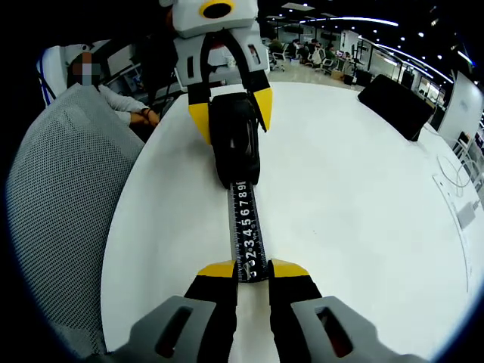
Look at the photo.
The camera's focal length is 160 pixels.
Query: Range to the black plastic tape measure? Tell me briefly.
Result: Along the camera's viewing axis, the black plastic tape measure is 11.8 cm out.
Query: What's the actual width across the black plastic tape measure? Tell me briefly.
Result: Side to side, the width of the black plastic tape measure is about 2.3 cm.
